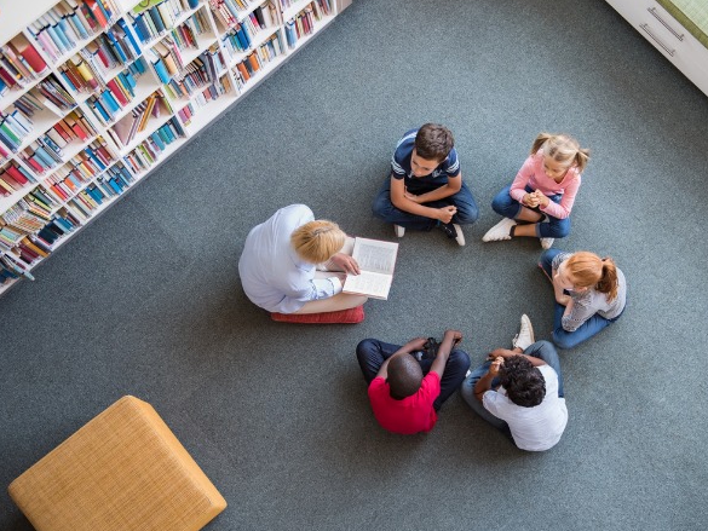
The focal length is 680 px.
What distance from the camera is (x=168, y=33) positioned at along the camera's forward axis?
3293 mm

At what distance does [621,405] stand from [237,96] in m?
2.74

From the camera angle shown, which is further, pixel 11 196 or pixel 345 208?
pixel 345 208

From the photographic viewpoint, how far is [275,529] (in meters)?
3.37

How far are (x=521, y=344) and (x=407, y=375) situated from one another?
914 millimetres

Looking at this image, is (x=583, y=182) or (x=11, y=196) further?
(x=583, y=182)

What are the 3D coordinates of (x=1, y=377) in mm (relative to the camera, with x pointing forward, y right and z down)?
(3611, -1848, 591)

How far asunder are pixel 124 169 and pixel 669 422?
3203mm

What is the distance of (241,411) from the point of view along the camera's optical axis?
140 inches

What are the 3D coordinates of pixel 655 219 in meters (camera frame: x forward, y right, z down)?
(3.81, 1.71, -0.26)

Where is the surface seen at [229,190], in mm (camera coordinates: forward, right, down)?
(3907, -712, -429)

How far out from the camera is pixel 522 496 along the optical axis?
340 centimetres

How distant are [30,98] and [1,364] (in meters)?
1.46

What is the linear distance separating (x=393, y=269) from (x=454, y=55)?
1.44 metres

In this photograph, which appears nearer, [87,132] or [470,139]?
[87,132]

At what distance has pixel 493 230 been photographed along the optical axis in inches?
149

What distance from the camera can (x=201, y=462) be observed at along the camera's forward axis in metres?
3.49

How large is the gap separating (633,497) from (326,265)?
1.96m

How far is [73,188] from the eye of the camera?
350cm

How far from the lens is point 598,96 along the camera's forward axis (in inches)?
159

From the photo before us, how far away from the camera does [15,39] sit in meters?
2.74
